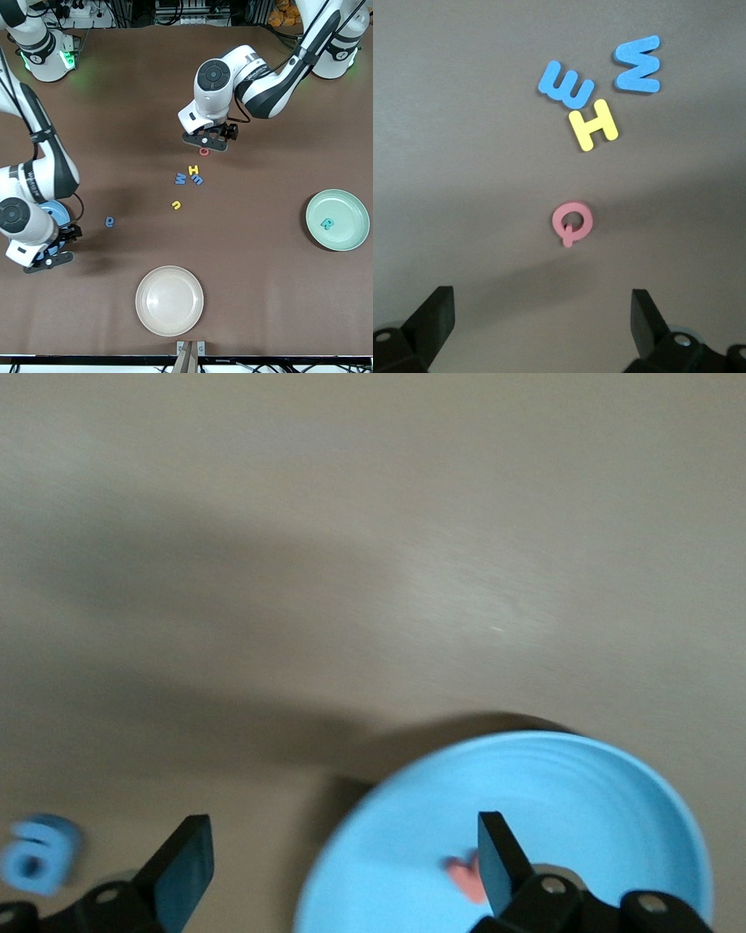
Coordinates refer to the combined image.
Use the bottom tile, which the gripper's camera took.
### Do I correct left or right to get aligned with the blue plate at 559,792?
right

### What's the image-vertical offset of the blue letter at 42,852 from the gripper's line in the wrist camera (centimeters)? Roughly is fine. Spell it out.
three centimetres down

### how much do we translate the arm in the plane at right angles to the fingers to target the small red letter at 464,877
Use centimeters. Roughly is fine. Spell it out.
five centimetres right, five centimetres down

